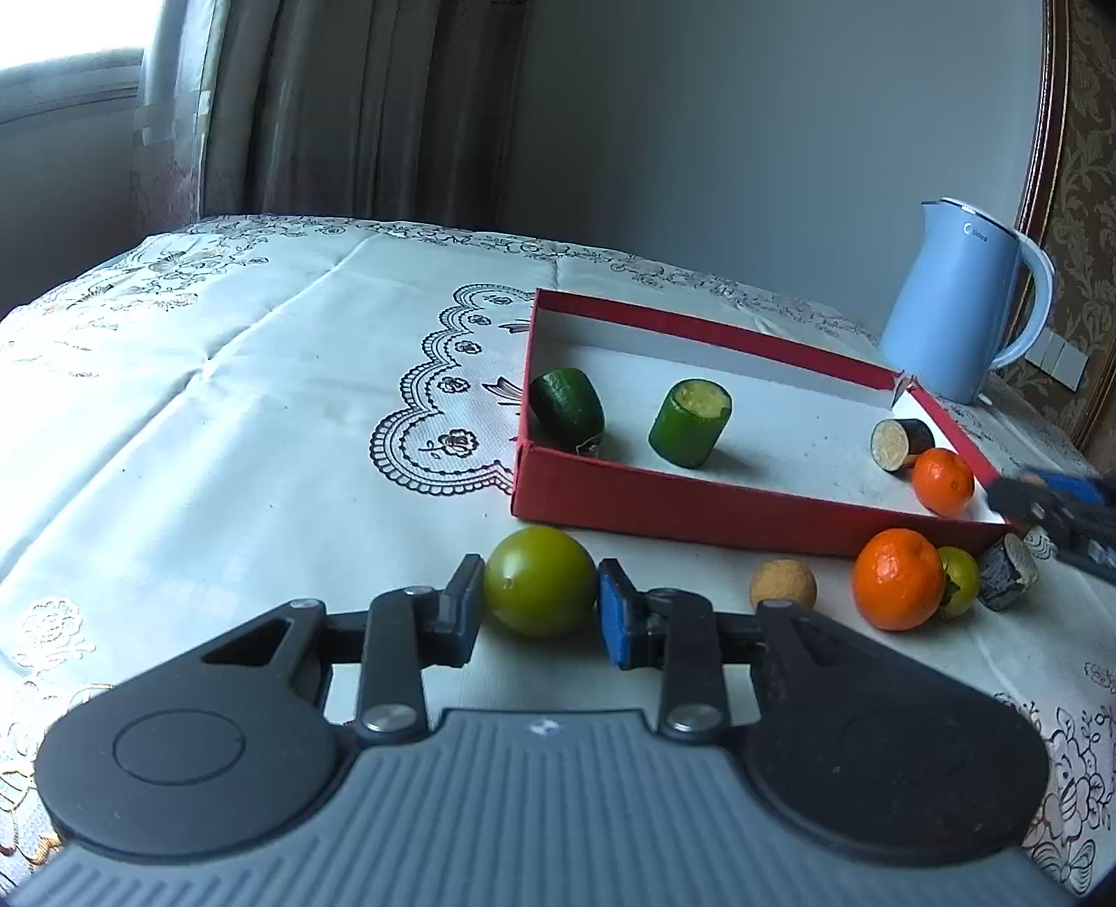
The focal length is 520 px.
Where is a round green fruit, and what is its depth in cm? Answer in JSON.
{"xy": [539, 591], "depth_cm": 13.5}
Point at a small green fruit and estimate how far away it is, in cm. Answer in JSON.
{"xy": [960, 591], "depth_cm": 17.1}
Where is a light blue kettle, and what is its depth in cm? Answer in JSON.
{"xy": [963, 310], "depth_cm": 43.9}
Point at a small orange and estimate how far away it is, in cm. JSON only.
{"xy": [944, 481], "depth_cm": 24.4}
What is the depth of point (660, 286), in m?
0.55
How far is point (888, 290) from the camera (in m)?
1.00
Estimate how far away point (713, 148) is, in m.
1.03
